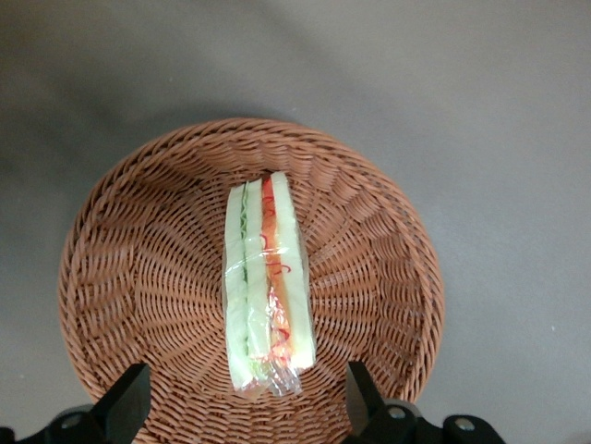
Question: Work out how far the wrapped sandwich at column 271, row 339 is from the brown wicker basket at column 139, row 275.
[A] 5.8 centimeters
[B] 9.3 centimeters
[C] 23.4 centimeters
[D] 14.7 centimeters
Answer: D

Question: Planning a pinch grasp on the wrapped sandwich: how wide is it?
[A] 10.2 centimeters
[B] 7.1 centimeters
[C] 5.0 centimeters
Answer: C

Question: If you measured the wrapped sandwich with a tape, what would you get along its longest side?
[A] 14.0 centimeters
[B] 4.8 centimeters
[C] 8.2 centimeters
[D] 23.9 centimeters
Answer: A

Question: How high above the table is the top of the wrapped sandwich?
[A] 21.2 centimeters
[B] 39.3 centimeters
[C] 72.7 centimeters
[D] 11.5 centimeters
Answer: D

